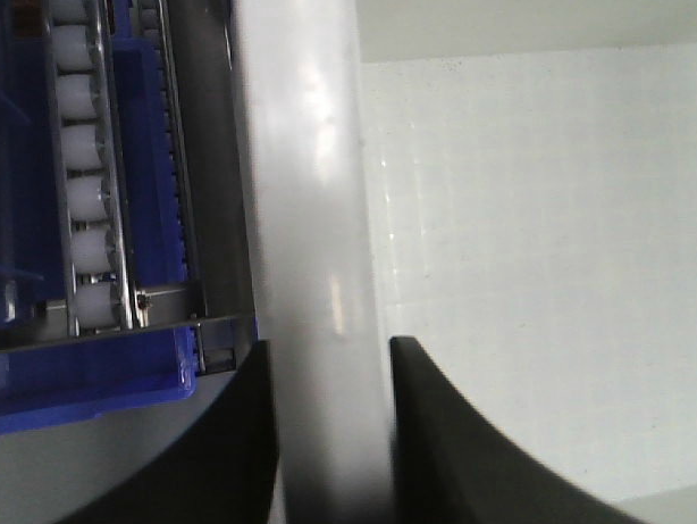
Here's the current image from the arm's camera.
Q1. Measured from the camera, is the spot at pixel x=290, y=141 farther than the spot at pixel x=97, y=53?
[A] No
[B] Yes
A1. A

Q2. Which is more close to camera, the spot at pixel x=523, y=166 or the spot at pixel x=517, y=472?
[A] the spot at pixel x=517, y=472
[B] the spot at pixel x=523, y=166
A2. A

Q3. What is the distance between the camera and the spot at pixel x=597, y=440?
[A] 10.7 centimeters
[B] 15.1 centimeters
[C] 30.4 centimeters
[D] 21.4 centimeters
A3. C

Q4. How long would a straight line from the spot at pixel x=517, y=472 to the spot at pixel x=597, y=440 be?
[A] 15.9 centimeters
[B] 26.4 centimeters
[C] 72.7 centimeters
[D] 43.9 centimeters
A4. B

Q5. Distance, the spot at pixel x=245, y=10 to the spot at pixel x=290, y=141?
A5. 1.9 centimeters.

